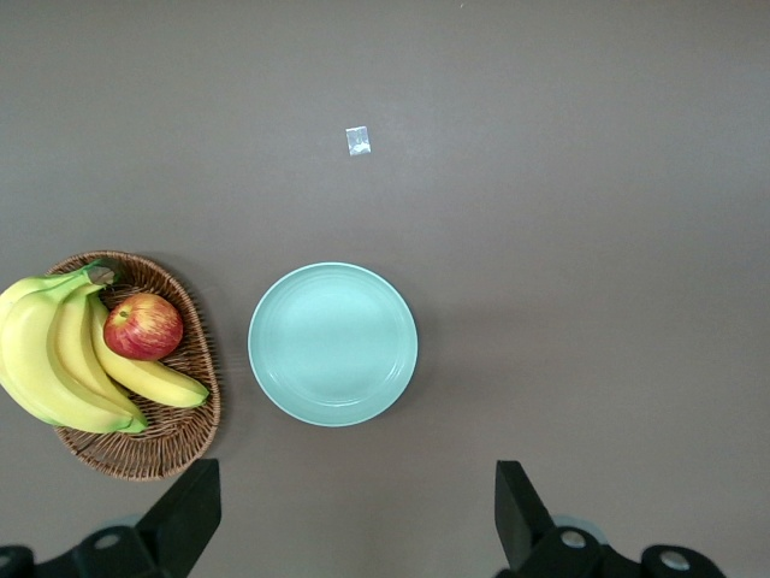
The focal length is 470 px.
<question>Estimate the left/right move needed to align the gripper with the mint-green plate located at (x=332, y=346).</question>
<answer>2.3 inches to the left</answer>
<question>If the end effector travels 30 inches straight along where it's pointed, does it stop short of the mint-green plate?</question>
<answer>No</answer>
